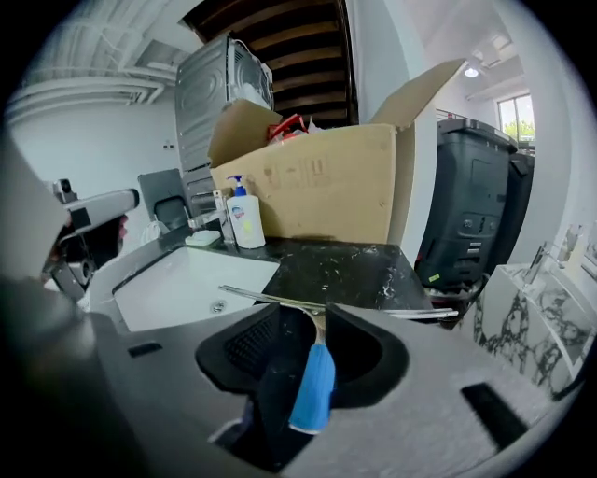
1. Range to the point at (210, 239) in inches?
17.4 in.
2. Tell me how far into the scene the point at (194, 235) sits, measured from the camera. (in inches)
18.3 in.
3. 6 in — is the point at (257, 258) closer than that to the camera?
No.
